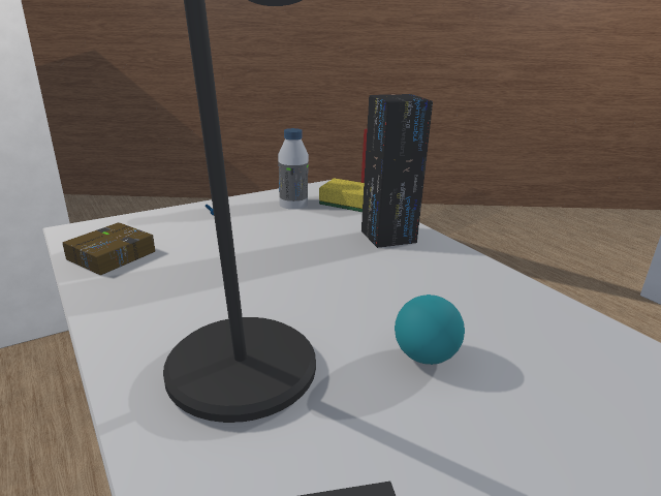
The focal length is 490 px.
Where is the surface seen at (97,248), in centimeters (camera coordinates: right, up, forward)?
(-30.0, -0.1, 63.1)

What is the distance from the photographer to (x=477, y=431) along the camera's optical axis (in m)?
0.403

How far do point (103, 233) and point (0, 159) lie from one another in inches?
40.94

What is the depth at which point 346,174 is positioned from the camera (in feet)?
9.701

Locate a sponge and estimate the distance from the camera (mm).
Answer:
(342,194), 849 mm

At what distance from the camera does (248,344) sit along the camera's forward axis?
47.1 centimetres

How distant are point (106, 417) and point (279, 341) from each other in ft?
0.529

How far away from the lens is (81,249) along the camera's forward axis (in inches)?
24.68

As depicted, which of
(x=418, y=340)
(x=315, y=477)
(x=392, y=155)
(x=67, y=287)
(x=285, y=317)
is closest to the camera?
(x=315, y=477)

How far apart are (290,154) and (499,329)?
17.52 inches

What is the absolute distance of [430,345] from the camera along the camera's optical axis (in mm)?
444

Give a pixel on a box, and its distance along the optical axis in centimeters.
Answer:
[108, 248], 63.2 centimeters

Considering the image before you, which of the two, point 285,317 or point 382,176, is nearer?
point 285,317

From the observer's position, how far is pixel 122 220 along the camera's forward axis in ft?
2.578

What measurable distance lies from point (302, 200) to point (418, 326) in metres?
0.451

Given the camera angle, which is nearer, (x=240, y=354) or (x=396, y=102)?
(x=240, y=354)

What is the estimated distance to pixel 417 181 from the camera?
2.270 ft

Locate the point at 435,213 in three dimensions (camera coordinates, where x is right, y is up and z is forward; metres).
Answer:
(0.620, 0.205, 2.893)

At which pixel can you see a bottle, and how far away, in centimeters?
(292, 171), 82.1 centimeters

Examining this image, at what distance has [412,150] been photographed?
0.669 meters
